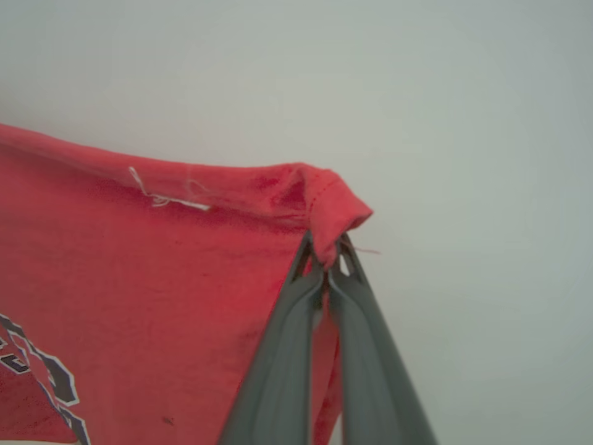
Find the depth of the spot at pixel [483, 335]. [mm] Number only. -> 263
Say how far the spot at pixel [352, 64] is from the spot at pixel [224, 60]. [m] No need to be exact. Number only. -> 0.10
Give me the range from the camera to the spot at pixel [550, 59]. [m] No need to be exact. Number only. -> 0.20
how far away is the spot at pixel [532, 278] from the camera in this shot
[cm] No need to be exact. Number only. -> 24
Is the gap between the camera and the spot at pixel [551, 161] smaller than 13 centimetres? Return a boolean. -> False
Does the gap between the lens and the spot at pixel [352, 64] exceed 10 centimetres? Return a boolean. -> True
